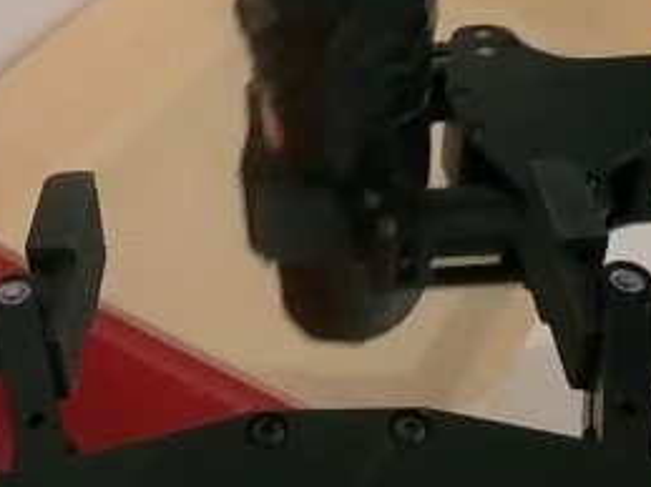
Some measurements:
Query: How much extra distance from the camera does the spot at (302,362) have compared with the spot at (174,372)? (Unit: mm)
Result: Approximately 101 mm
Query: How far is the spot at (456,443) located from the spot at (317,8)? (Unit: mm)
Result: Approximately 82 mm
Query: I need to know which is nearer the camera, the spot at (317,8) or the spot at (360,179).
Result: The spot at (317,8)
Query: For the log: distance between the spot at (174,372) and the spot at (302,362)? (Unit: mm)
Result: Approximately 110 mm
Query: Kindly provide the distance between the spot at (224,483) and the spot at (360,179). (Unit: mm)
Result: Approximately 99 mm
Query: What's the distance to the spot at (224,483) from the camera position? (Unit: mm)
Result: Approximately 115 mm
